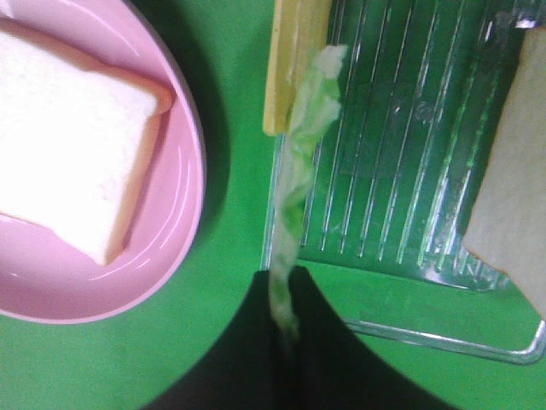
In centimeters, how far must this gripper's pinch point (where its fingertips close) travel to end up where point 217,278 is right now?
15.2

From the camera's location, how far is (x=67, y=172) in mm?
226

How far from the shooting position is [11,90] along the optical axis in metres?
0.214

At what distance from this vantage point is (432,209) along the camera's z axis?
0.749 ft

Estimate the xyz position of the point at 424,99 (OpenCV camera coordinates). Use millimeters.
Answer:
(75, -44, 212)

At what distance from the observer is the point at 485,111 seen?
20.8 centimetres

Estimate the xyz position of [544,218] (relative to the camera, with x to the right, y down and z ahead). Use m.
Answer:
(0.106, 0.011, 0.168)

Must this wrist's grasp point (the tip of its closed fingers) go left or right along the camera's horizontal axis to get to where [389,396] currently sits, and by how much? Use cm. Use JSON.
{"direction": "right", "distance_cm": 1.6}

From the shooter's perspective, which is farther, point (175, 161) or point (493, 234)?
point (175, 161)

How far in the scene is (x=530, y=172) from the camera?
0.178 metres

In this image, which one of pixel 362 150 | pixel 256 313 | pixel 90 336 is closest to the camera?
pixel 256 313

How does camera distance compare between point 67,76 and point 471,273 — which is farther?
point 471,273

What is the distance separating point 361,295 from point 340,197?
6.4cm

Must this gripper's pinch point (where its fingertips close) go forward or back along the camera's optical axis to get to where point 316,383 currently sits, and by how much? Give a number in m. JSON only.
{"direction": "back", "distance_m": 0.053}

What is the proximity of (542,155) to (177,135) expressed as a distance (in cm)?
16.9

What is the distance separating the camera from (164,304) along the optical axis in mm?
278

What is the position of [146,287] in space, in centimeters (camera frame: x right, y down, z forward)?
(-7.2, 5.6, 24.4)

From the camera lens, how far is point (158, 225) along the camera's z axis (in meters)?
0.250

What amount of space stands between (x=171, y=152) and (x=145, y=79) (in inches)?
1.62

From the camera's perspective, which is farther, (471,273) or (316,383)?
(471,273)

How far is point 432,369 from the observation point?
26.4 cm

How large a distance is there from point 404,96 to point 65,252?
220 millimetres

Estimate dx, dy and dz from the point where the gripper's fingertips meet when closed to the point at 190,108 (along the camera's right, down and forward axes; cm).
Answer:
(-3.9, -6.9, 7.8)

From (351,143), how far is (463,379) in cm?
16.4

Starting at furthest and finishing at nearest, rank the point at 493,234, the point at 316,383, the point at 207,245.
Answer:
the point at 207,245, the point at 493,234, the point at 316,383

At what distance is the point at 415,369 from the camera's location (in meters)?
0.266

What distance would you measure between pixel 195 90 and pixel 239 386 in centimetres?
18.5
